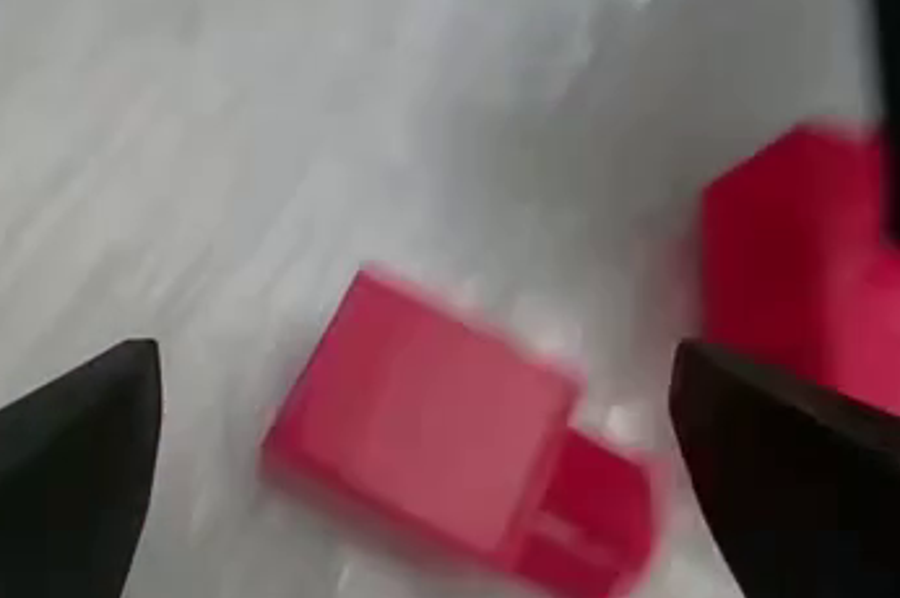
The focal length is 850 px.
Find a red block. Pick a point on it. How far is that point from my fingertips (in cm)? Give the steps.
Where the fingertips would meet: at (420, 394), depth ≈ 10.9 cm
Red block: at (422, 427), depth ≈ 12.4 cm
Forward = object depth - fingertip depth = 12.4 - 10.9 = 1.5 cm
Right of the fingertips ≈ 0.2 cm
Down from the fingertips ≈ 0.7 cm
Distance = sqrt(forward^2 + right^2 + down^2) = sqrt(1.5^2 + 0.2^2 + 0.7^2) = 1.7 cm
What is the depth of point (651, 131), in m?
0.188
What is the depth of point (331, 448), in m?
0.122
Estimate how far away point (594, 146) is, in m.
0.184
